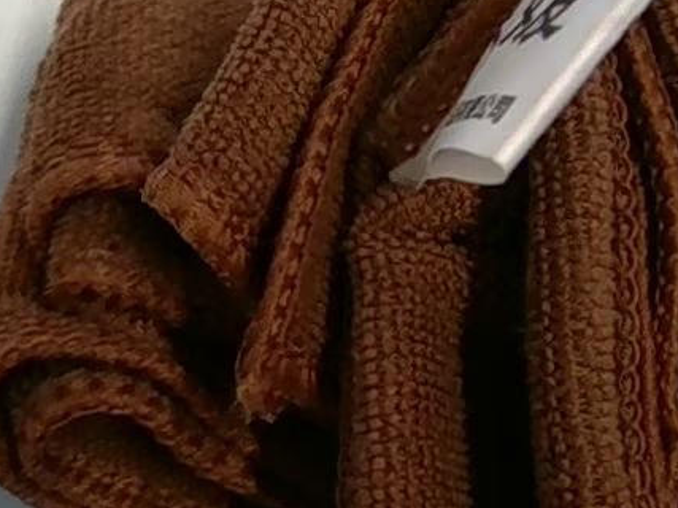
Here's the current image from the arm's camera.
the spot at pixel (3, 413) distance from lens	10.5 cm
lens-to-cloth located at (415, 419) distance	9.3 cm
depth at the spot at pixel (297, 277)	9.7 cm
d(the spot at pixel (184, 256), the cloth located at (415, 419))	2.9 cm
